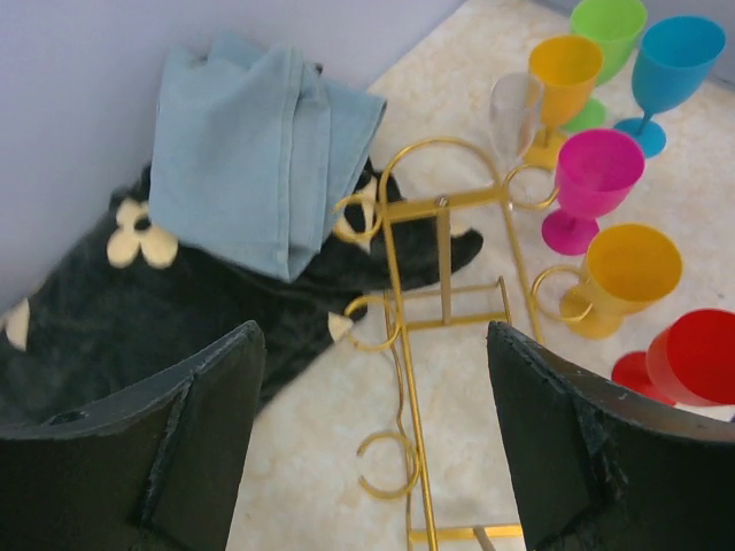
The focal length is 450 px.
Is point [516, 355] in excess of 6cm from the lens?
Yes.

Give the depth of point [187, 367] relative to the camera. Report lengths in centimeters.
10.4cm.

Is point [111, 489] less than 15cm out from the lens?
Yes.

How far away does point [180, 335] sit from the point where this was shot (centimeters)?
47.6cm.

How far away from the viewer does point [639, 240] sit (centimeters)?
43.5cm.

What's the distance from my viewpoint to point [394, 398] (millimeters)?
579mm.

